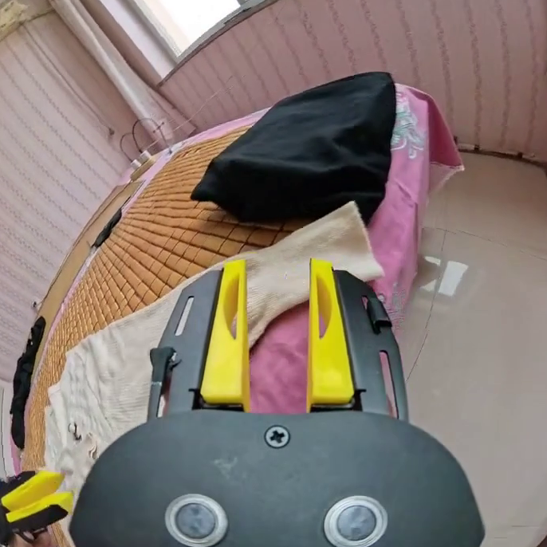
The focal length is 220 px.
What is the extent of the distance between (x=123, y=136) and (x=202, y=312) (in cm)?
209.0

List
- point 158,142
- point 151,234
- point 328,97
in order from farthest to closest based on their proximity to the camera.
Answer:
point 158,142 → point 151,234 → point 328,97

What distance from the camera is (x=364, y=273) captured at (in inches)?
7.51

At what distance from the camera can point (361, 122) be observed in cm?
21.8

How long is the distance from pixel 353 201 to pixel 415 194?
0.319ft

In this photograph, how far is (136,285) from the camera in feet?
1.253

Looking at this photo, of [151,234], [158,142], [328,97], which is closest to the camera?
[328,97]

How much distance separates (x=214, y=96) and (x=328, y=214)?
5.087 ft

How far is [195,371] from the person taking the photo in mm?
66

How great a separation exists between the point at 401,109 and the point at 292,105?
0.199 m

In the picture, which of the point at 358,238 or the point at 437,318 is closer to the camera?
the point at 358,238

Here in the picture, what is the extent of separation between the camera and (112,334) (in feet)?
1.062

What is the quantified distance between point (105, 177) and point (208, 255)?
179.5 centimetres

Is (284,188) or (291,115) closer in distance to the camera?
(284,188)

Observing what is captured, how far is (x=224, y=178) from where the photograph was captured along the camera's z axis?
0.856 ft

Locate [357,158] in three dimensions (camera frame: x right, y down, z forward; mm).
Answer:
(90, -122, 208)

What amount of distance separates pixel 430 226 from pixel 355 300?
31.63 inches

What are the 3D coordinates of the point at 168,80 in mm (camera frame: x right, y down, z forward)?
(-781, -1387, 1144)

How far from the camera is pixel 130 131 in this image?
1402 millimetres

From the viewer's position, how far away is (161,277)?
1.138 ft

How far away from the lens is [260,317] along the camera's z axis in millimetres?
212

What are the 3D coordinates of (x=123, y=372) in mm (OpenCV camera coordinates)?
(-219, 147, 268)

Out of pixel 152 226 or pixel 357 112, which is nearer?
pixel 357 112
